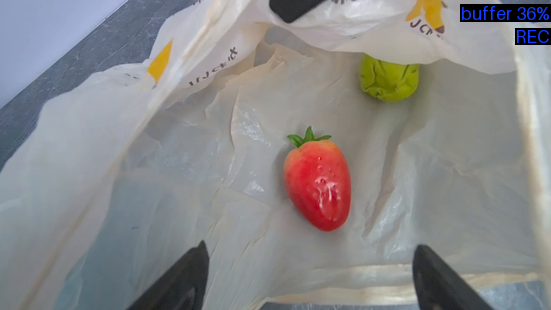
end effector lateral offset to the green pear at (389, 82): right by 0.09m
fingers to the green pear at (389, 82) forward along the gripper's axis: 0.18m
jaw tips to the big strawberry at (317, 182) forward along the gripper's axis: 0.11m
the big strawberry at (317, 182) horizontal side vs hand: right
